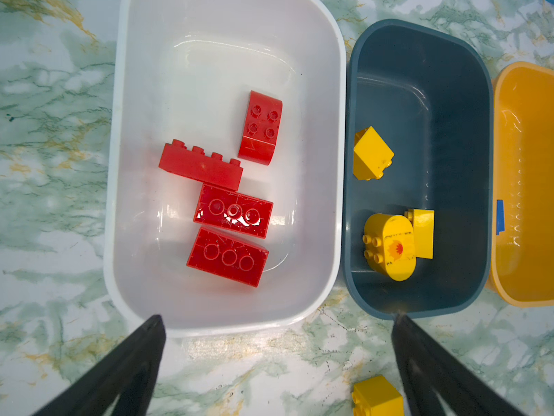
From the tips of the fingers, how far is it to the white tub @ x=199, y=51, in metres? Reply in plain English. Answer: The white tub @ x=199, y=51 is 0.23 m away.
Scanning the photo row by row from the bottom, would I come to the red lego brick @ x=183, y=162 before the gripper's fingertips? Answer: No.
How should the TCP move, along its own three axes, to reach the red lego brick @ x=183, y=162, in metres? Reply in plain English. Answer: 0.07 m to the left, 0.02 m up and 0.12 m forward to reach the red lego brick @ x=183, y=162.
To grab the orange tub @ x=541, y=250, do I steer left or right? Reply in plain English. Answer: Right, judging by the image.
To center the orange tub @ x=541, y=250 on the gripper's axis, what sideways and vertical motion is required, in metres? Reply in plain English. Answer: To line the gripper up with the orange tub @ x=541, y=250 in its own frame, it should move 0.35 m to the right and 0.12 m down.
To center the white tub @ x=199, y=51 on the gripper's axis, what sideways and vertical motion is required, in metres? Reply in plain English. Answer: The sideways and vertical offset from the gripper's axis to the white tub @ x=199, y=51 is 0.07 m to the left and 0.10 m up.
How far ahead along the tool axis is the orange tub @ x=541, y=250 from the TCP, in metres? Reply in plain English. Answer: 0.18 m forward.
